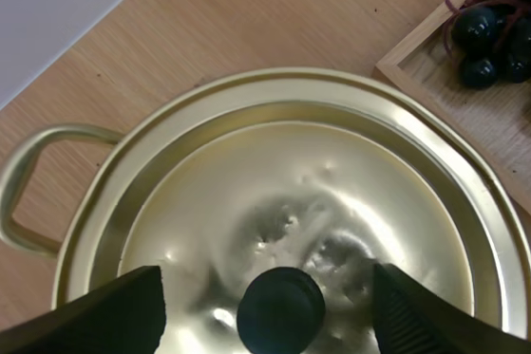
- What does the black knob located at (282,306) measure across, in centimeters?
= 2.3
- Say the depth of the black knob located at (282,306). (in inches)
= 4.1
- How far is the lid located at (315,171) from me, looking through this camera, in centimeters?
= 13.8
